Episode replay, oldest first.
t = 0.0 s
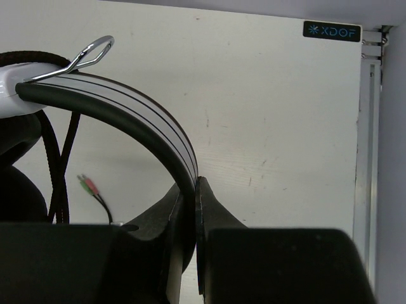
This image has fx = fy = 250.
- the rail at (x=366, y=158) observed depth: 45.8cm.
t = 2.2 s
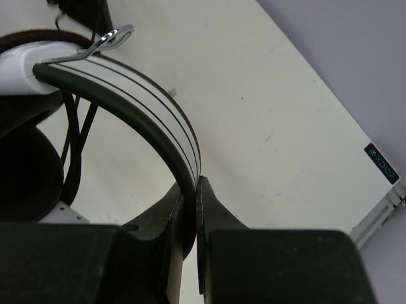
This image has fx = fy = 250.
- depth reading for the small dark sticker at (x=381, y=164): 60.7cm.
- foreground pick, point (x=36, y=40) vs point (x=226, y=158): Point (x=36, y=40).
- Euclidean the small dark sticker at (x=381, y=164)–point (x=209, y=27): 54.5cm.
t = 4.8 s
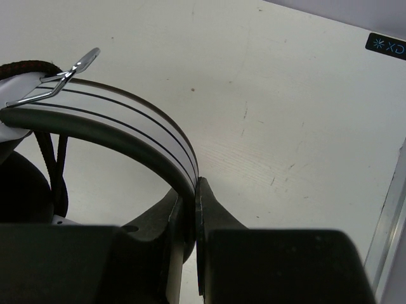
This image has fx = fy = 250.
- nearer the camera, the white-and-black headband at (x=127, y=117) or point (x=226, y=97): The white-and-black headband at (x=127, y=117).
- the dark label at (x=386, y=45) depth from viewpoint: 45.2cm.
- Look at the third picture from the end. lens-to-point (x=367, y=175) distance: 45.6cm.
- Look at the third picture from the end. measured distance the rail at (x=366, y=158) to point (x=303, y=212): 16.0cm.
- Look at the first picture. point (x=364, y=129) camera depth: 46.2cm.
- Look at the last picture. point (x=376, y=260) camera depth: 42.3cm.
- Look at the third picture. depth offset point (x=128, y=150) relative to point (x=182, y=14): -41.1cm.
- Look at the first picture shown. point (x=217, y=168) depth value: 45.5cm.
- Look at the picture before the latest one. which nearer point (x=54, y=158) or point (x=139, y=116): Point (x=139, y=116).
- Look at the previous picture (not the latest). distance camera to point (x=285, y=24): 63.7cm.
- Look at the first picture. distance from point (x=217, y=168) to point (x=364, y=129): 28.7cm.
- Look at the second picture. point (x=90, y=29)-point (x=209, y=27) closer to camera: Point (x=90, y=29).
